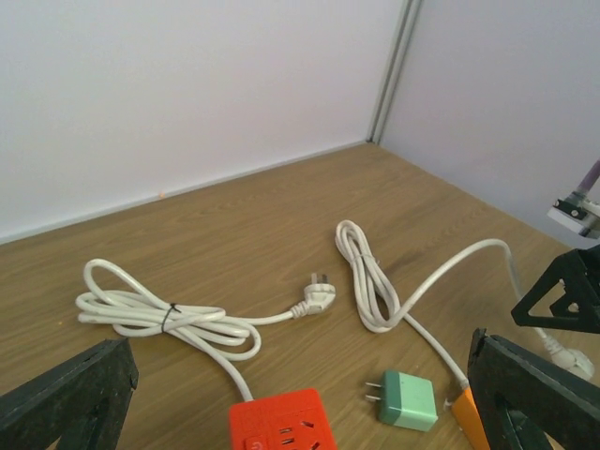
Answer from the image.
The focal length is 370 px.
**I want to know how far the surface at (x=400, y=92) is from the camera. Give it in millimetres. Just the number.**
801

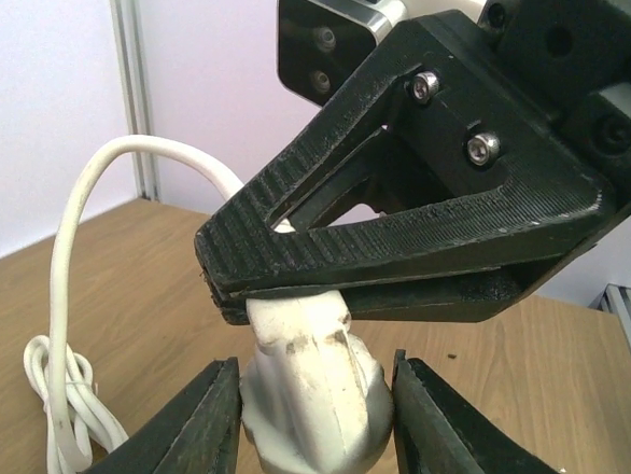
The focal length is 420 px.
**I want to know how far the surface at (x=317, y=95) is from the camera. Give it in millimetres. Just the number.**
166

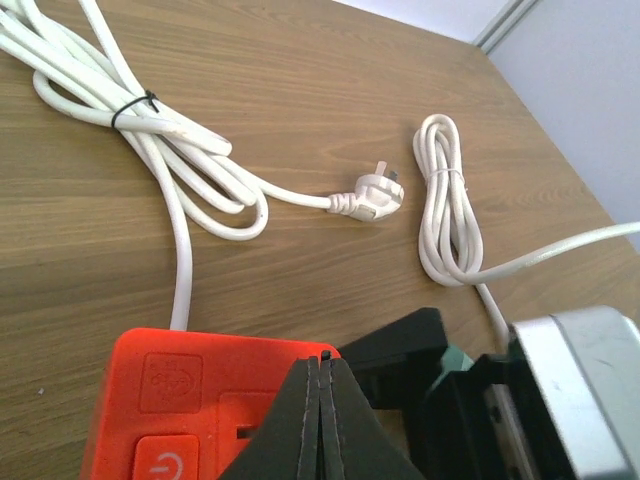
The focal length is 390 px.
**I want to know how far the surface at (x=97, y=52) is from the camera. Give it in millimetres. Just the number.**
218

